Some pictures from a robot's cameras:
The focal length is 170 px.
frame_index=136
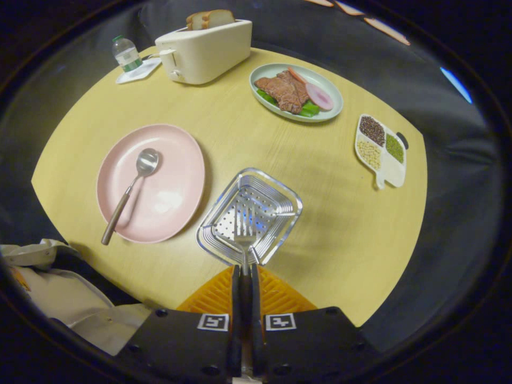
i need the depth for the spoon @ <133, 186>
0.248 m
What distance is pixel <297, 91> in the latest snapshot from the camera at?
0.275 m
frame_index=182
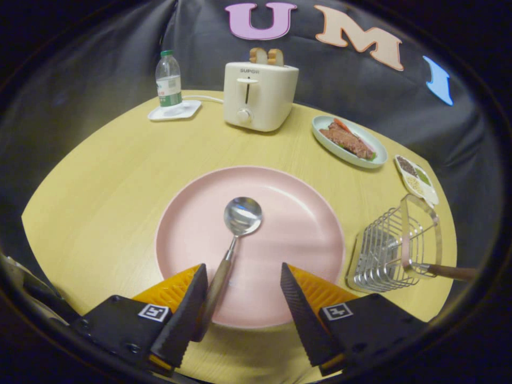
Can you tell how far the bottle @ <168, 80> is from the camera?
0.300 m
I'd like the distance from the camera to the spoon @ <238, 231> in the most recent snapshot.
0.193 m
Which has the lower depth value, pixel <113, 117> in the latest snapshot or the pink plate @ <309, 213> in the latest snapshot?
the pink plate @ <309, 213> in the latest snapshot
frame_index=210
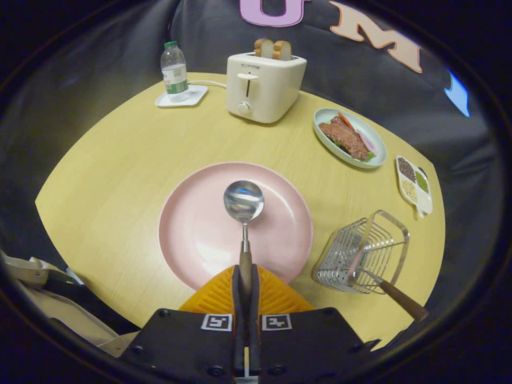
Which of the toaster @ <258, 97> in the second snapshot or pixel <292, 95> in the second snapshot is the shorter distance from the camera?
the toaster @ <258, 97> in the second snapshot
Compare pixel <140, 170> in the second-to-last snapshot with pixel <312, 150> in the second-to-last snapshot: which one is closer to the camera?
pixel <140, 170> in the second-to-last snapshot
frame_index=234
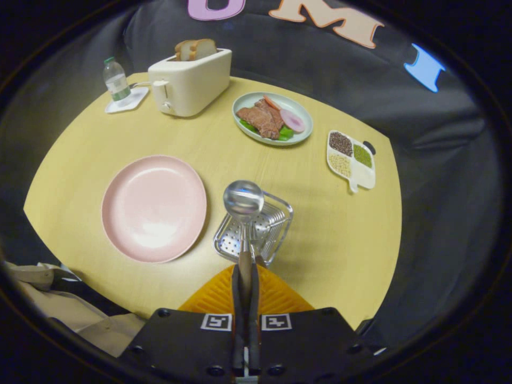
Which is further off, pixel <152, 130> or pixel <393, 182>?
pixel <393, 182>
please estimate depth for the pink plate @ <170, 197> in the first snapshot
0.254 m
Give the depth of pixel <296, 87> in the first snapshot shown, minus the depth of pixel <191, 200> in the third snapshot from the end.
0.077 m
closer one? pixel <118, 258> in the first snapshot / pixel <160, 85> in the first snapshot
pixel <118, 258> in the first snapshot
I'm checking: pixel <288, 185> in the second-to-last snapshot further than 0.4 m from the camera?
no
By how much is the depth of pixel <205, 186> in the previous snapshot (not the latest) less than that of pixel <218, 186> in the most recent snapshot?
0.067 m
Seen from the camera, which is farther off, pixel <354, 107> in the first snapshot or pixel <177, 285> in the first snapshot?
pixel <354, 107> in the first snapshot
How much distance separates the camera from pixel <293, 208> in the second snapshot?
0.225 m
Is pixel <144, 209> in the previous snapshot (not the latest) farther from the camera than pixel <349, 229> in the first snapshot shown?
no
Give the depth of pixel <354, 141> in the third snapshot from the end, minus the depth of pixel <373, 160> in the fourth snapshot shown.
-0.091 m
